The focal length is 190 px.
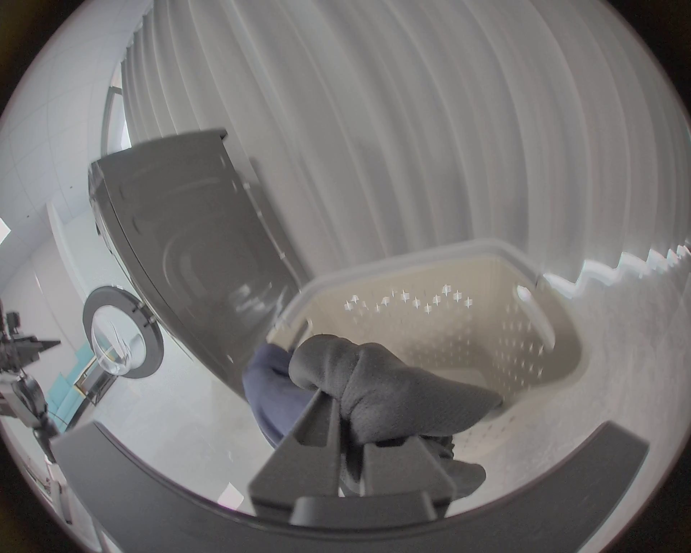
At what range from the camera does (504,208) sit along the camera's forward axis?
1.388 feet

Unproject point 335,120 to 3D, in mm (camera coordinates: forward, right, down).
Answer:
(497, -36, -505)

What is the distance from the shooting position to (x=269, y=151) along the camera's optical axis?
1.912 ft

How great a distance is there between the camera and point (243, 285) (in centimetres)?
47.3

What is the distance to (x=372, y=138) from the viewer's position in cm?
44.4

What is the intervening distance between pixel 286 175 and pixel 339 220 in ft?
0.911

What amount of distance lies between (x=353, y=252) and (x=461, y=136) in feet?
1.619

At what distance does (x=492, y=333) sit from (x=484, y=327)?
0.021m

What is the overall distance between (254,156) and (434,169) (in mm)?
618

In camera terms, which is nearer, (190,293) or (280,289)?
(190,293)

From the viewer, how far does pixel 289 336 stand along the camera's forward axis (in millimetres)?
303

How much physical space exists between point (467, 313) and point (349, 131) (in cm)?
61.2

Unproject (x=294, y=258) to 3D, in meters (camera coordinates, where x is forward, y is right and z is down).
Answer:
(0.710, -0.203, -0.070)

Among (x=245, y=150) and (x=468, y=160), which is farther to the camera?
(x=245, y=150)

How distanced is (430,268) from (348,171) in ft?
1.481

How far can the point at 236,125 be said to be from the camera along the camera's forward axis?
1.671 ft

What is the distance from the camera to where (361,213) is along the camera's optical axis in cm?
64.0

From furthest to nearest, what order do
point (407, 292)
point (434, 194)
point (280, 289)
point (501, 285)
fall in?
point (280, 289) > point (434, 194) > point (407, 292) > point (501, 285)

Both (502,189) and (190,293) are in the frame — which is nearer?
(190,293)

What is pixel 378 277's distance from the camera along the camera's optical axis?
0.342 meters

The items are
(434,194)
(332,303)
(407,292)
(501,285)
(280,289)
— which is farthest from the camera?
(280,289)

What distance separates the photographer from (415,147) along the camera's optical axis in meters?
0.447

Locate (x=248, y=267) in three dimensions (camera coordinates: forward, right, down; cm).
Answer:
(49.1, -27.8, -2.4)
